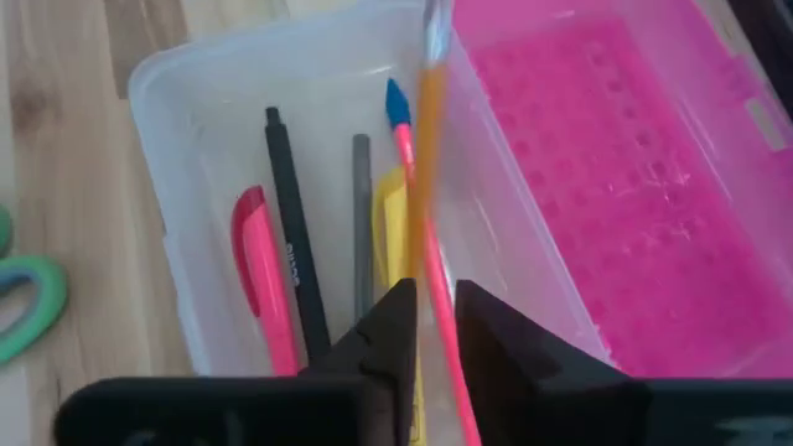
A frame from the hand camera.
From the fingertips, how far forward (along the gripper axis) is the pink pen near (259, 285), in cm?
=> The forward offset of the pink pen near (259, 285) from the gripper's fingertips along the tool axis is 4.4cm.
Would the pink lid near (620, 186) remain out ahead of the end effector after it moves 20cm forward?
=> no
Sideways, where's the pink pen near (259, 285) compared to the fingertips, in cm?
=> Measured sideways from the fingers, the position of the pink pen near (259, 285) is 6.5cm left.
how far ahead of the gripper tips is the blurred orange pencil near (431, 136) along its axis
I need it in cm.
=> For the fingertips to be even with the blurred orange pencil near (431, 136), the arm must advance 9.5cm.
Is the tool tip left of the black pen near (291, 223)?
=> no
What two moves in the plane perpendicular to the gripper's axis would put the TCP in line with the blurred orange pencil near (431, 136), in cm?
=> The in-plane displacement from the gripper axis to the blurred orange pencil near (431, 136) amounts to 0.6cm right and 2.9cm up.
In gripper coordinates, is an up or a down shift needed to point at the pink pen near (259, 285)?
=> For pointing at the pink pen near (259, 285), the required vertical shift in the tool frame is down.
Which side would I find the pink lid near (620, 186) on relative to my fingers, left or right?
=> To line up with the pink lid near (620, 186), the gripper must shift right.
